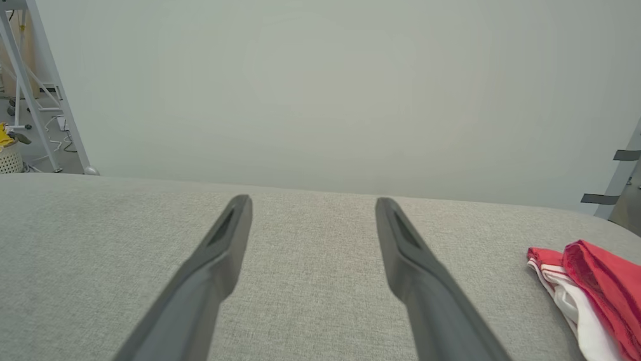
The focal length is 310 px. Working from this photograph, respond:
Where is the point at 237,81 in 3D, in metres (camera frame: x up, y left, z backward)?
(0.199, 0.167, -0.611)

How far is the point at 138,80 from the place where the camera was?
0.647m

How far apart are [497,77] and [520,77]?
1.46 inches

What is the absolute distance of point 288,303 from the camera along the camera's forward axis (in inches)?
10.39

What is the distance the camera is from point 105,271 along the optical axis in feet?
0.939

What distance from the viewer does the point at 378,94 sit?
582 mm

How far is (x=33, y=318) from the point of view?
0.238 metres

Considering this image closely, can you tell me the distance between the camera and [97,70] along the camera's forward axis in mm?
651

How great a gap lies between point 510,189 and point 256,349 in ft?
1.941

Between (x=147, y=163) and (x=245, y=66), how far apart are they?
376mm

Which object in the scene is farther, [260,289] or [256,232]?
[256,232]

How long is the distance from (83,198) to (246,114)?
33.2cm

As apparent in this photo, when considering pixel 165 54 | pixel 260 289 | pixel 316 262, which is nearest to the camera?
pixel 260 289

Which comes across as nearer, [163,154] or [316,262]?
[316,262]

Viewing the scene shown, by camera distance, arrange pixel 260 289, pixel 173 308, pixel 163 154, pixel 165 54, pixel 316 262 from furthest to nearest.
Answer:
pixel 163 154 → pixel 165 54 → pixel 316 262 → pixel 260 289 → pixel 173 308

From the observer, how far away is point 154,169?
29.76 inches

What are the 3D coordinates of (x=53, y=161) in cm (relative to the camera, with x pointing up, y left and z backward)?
(8.8, 122.7, -133.2)

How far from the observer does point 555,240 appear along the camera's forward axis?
36.8cm

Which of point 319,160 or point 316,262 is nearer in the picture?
point 316,262

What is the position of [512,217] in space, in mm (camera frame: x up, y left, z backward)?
(-48, -248, -415)

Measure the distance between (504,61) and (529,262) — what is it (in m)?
0.368

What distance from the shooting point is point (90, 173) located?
2.607ft

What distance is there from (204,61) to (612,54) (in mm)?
704
